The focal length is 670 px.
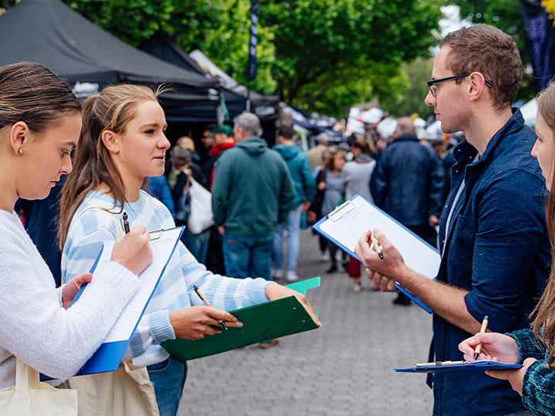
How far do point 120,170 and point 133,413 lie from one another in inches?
35.8

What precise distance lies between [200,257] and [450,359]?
19.3ft

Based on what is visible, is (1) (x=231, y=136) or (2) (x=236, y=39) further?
(2) (x=236, y=39)

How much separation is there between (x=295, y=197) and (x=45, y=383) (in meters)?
5.98

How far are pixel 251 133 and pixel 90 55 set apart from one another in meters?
1.87

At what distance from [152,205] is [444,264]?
1.18 m

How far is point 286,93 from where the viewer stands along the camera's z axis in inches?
1320

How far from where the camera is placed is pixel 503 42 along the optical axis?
2.56 metres

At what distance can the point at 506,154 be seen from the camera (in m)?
2.42

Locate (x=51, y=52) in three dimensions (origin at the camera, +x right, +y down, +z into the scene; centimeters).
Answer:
(-234, -161, 697)

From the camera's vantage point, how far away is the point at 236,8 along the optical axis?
14.5 m

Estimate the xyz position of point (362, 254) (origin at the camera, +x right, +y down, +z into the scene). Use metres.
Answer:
(0.32, 0.18, 2.53)

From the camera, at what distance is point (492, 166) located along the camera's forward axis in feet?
7.90

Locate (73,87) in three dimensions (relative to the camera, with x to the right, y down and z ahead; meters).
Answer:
(-1.93, -1.15, 6.37)

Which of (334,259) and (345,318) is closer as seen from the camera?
(345,318)

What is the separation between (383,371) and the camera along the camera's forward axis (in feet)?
20.5

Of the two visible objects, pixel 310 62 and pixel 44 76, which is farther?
pixel 310 62

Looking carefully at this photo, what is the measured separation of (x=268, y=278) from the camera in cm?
728

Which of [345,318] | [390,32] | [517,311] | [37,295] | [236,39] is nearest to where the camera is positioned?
[37,295]

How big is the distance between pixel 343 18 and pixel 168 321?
26374mm

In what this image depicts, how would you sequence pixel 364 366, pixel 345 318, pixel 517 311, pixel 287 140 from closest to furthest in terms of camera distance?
pixel 517 311 < pixel 364 366 < pixel 345 318 < pixel 287 140

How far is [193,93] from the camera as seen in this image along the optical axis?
7740mm

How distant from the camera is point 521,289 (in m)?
2.30
